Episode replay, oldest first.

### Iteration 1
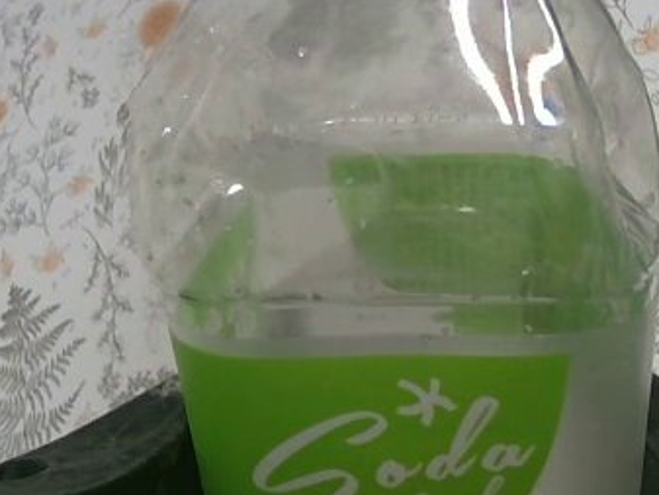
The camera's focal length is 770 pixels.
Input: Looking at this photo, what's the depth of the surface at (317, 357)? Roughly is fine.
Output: About 8 cm
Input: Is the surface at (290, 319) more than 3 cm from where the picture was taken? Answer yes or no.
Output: Yes
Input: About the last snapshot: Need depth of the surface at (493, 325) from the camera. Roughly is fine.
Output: About 7 cm

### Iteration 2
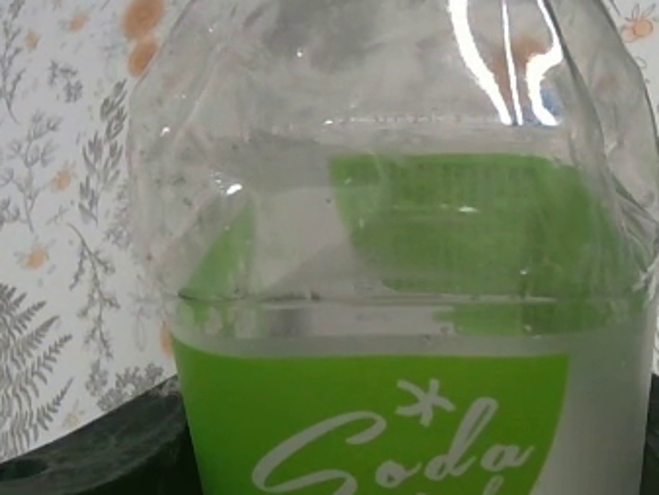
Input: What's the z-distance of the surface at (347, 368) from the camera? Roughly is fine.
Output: About 8 cm
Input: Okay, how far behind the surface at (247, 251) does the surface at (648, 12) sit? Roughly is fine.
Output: About 31 cm
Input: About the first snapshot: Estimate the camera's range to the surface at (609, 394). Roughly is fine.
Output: About 8 cm

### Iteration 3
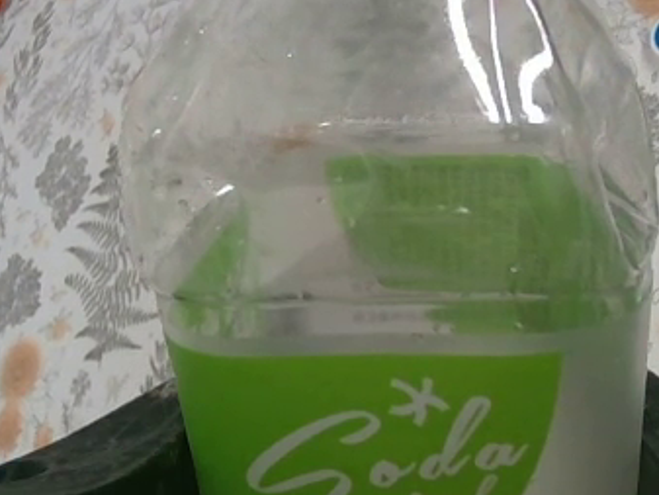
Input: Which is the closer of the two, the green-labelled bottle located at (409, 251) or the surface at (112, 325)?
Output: The green-labelled bottle located at (409, 251)

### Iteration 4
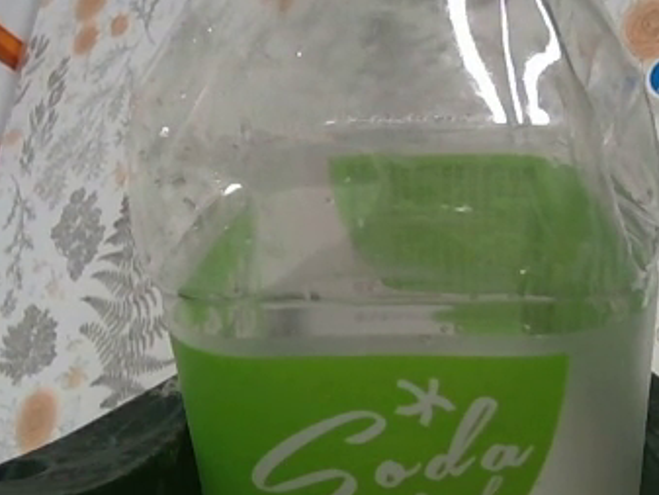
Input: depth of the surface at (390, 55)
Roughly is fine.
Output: About 7 cm

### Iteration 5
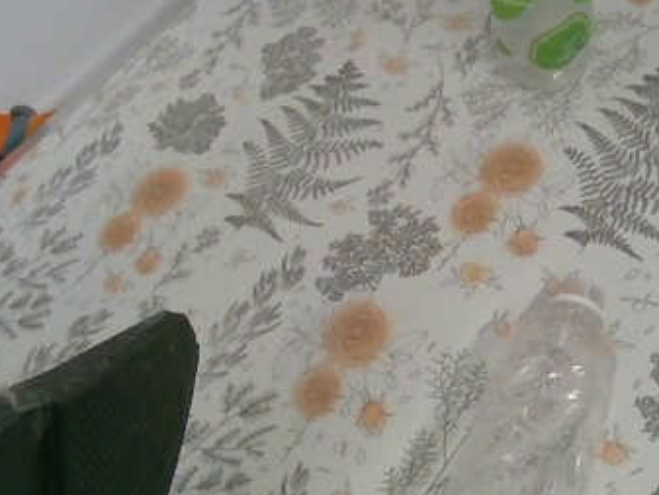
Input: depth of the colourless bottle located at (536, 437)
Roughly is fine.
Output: About 41 cm
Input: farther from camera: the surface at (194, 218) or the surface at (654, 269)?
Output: The surface at (194, 218)
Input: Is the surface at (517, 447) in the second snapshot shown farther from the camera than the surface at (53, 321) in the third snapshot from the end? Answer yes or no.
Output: No

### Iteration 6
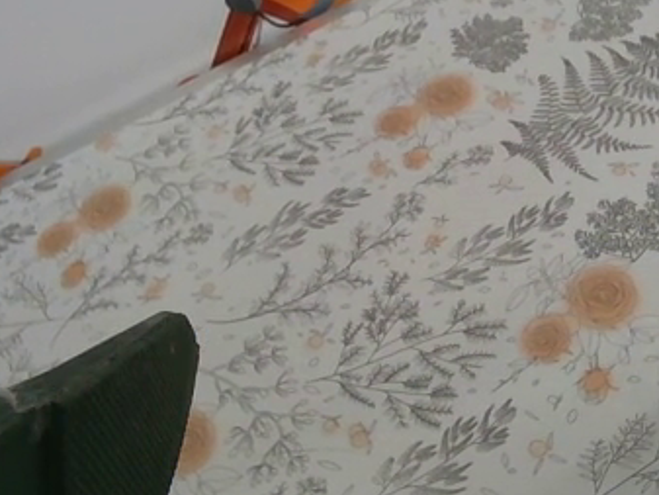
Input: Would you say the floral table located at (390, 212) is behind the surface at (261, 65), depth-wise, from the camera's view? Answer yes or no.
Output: No
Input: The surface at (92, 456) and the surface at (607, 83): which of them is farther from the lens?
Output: The surface at (607, 83)
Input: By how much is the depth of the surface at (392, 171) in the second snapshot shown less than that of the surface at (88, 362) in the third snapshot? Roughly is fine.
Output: 45 cm
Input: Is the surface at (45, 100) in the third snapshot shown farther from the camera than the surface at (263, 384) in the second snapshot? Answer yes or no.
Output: Yes
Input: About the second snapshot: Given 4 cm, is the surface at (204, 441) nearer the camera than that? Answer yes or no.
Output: No
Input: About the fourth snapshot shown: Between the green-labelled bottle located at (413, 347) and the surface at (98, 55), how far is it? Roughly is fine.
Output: About 65 cm
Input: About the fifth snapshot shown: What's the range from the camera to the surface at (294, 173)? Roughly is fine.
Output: About 54 cm
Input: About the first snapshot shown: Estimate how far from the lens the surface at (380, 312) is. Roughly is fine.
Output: About 8 cm
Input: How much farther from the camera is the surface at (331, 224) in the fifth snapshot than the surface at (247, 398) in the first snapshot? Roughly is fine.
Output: 43 cm
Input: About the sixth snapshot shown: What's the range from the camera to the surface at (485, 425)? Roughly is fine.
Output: About 42 cm
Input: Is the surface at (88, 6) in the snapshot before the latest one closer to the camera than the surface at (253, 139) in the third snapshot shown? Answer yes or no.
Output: No
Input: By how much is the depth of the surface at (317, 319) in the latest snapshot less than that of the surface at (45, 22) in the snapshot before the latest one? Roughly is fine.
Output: 15 cm
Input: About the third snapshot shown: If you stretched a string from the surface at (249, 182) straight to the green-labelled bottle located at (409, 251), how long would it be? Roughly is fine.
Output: About 2 cm
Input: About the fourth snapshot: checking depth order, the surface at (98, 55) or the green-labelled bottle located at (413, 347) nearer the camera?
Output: The green-labelled bottle located at (413, 347)
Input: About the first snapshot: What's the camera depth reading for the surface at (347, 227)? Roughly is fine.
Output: About 8 cm
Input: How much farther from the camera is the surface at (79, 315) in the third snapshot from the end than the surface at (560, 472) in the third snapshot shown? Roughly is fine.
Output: 50 cm
